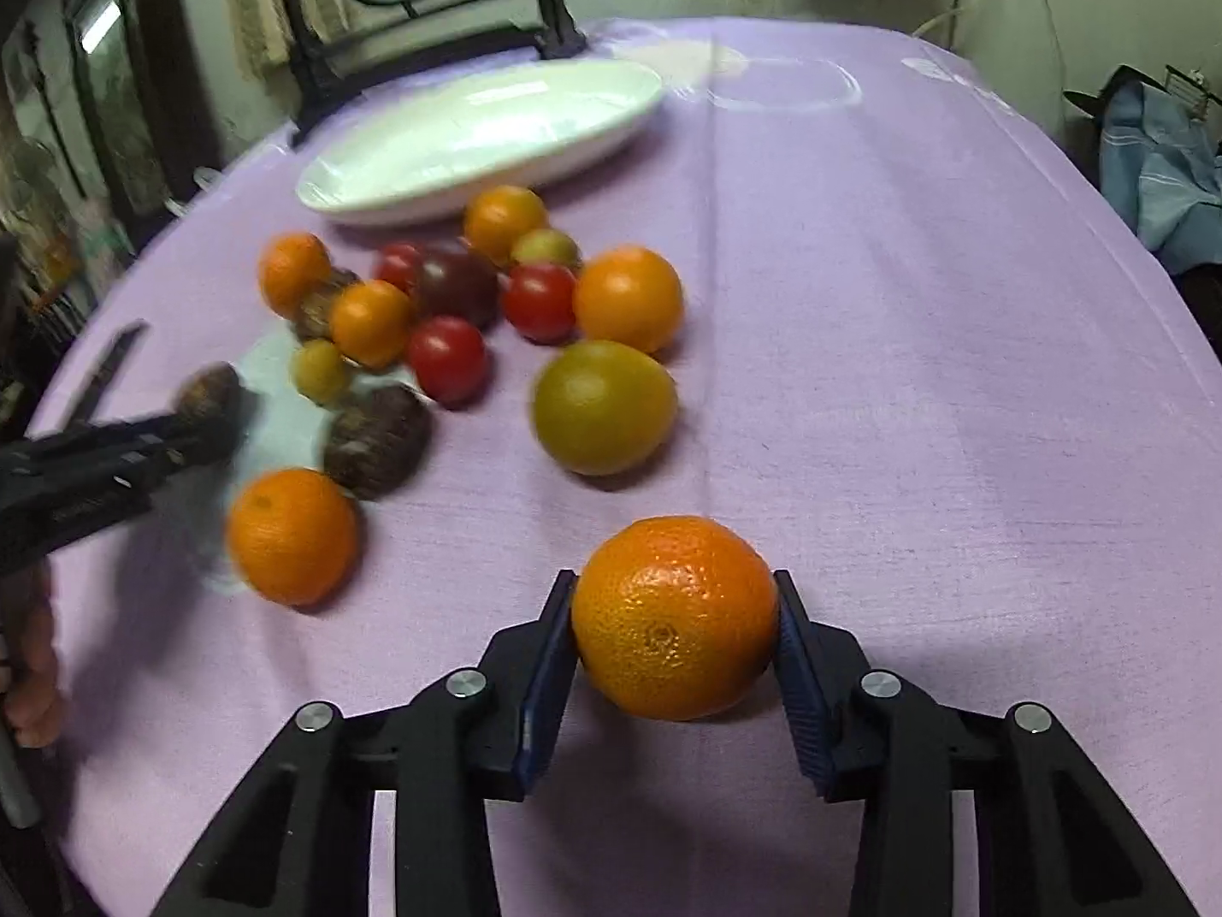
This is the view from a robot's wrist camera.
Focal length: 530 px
- is the orange at (x=675, y=618) down or up from the greenish fruit at (x=605, y=406) in the frame
= down
- Is the greenish fruit at (x=605, y=406) too wide to fit between the fingers when they open to 0.078 meters? True or false?
= false
- Is the orange at (x=675, y=618) narrow enough for fingers limited to a 0.03 meters opening? True or false?
= false
